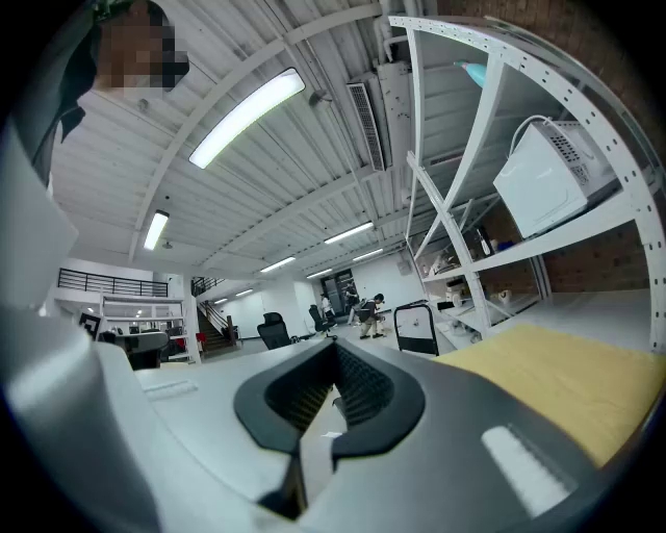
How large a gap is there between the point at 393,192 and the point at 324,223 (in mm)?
1691

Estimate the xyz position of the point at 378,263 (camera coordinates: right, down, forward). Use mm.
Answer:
(1466, 103, 5631)

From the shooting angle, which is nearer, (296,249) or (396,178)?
(396,178)

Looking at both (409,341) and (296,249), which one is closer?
(409,341)

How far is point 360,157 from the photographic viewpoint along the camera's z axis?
2.007 metres

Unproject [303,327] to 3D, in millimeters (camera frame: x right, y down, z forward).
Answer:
(-1207, 2279, 5031)

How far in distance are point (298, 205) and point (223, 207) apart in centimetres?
123.9

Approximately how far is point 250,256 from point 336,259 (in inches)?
112.92

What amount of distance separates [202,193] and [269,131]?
4.238 ft

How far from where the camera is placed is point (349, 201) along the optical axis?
2984mm

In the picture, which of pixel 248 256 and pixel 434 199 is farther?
pixel 248 256

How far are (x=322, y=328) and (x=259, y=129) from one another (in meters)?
4.519

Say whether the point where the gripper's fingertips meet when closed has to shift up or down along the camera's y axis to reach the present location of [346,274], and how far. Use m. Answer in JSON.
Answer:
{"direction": "down", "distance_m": 0.423}

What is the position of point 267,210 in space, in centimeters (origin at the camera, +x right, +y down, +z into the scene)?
(-124.9, -89.1, 254.7)

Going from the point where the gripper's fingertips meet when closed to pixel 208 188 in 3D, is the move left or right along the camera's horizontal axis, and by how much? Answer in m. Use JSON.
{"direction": "left", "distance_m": 1.767}

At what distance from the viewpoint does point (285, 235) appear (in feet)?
11.792

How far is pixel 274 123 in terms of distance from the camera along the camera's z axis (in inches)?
47.87

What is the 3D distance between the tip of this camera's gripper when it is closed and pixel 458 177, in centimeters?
87.2

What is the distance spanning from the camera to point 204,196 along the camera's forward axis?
5.654ft

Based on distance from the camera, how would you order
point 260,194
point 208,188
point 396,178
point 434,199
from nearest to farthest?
1. point 434,199
2. point 208,188
3. point 260,194
4. point 396,178

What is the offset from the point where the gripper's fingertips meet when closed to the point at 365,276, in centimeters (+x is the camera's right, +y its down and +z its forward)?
(100.2, 50.5, 549.6)

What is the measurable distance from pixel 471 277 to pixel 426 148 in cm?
89.0

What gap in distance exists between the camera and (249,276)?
195.47 inches

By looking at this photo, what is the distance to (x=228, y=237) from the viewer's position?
114.09 inches

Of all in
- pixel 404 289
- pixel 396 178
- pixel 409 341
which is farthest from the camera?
pixel 404 289

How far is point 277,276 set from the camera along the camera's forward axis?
544.4cm

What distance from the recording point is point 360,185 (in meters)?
2.244
